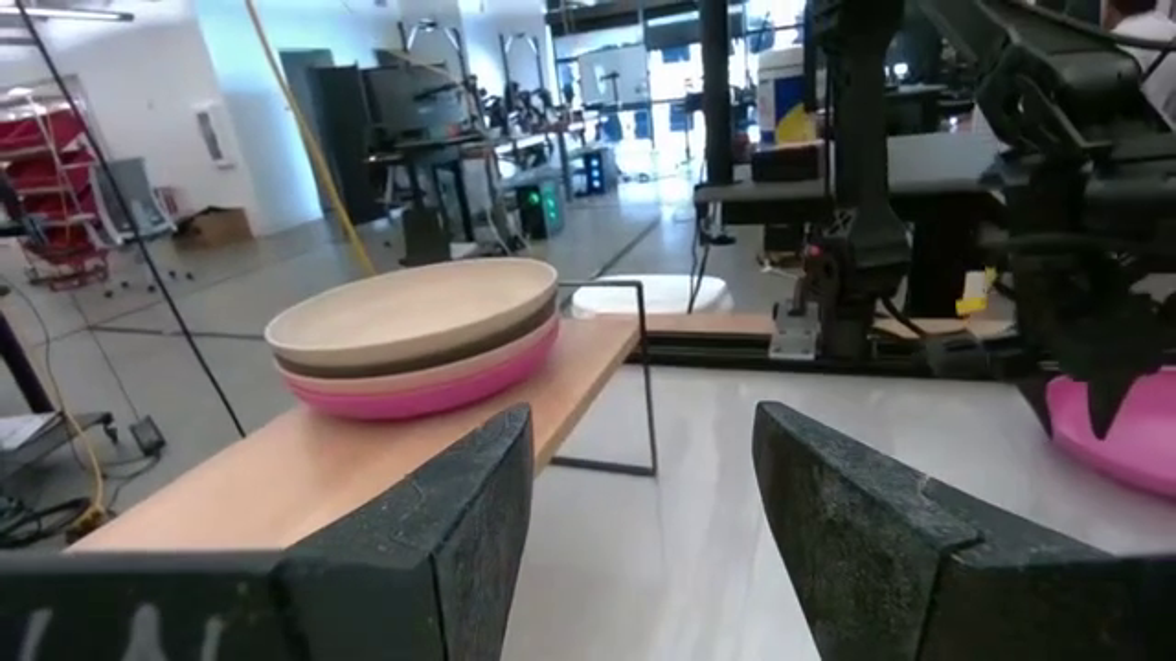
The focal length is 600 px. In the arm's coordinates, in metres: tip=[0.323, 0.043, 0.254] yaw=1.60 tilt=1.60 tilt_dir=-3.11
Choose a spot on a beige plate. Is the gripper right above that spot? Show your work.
Beige plate: at (410, 313)
Going straight down, the gripper lands: below the picture
Offset right in the picture ≈ -0.156 m
Offset up in the picture ≈ 0.330 m
Picture right, in the arm's axes = (cos(yaw), sin(yaw)) = (cos(1.60), sin(1.60)) = (-0.029, 1.000)
Picture up, in the arm's axes = (-sin(yaw), cos(yaw)) = (-1.000, -0.029)
Move = offset right · picture right + offset up · picture up = -0.156 · (-0.029, 1.000) + 0.330 · (-1.000, -0.029) = (-0.325, -0.166) m
Target = tip + move = (0.323, 0.043) + (-0.325, -0.166) = (-0.002, -0.123) m
Distance to move = √((-0.325)² + (-0.166)²) = 0.365 m
Lined up (within 0.02 m)? 0.365 ≥ 0.02, so no
